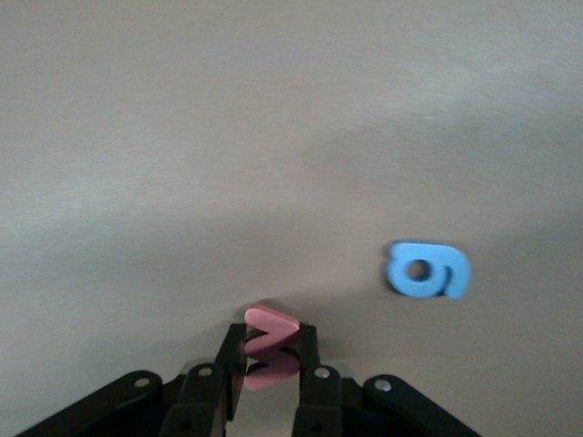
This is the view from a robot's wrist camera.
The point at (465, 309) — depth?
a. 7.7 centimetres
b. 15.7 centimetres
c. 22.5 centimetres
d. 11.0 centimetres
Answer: b.
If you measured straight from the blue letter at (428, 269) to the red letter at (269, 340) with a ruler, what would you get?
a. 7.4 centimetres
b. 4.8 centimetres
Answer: a.
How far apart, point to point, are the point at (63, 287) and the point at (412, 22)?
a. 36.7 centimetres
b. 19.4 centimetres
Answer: b.
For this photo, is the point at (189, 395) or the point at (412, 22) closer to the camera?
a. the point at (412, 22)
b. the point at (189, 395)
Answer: b.
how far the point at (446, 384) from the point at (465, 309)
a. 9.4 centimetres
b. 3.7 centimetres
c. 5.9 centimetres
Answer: b.
